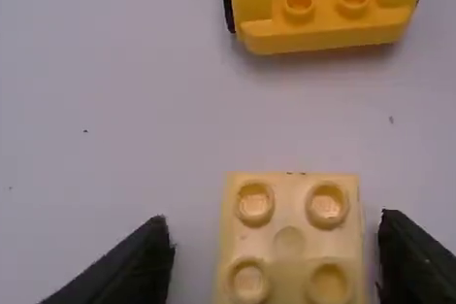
the pale yellow block distance (gripper tips): 1.6cm.
